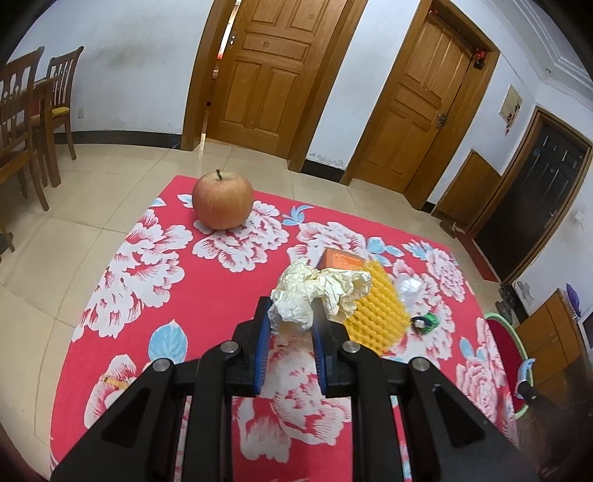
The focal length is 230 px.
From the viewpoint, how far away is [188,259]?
0.211 metres

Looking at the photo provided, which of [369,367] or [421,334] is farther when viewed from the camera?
[421,334]

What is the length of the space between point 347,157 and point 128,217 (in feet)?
5.237

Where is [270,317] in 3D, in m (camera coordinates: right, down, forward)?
(-0.011, 0.034, 0.103)

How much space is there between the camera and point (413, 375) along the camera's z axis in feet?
0.194

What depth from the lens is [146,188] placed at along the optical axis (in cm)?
110.1

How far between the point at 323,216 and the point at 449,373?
28.5cm

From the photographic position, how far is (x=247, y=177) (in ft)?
4.872

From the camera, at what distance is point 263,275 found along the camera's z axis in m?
0.228

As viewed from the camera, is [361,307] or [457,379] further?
[457,379]

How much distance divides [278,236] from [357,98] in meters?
1.593

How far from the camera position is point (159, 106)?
125.0cm

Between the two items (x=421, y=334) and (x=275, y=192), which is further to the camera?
(x=275, y=192)

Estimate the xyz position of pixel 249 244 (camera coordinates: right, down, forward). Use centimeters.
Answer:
(-5.0, -0.1, 25.3)

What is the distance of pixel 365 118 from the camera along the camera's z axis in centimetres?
147.7

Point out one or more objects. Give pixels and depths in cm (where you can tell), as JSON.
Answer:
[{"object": "red flowered tablecloth", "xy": [156, 267], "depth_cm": 19.0}, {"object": "yellow foam net", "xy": [378, 308]}, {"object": "orange box", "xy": [339, 260], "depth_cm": 21.0}, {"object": "apple", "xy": [222, 200], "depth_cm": 21.8}, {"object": "crumpled cream paper wad", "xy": [315, 289], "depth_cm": 10.8}]

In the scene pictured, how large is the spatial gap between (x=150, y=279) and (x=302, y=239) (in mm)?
184

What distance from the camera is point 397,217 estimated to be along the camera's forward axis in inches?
69.94
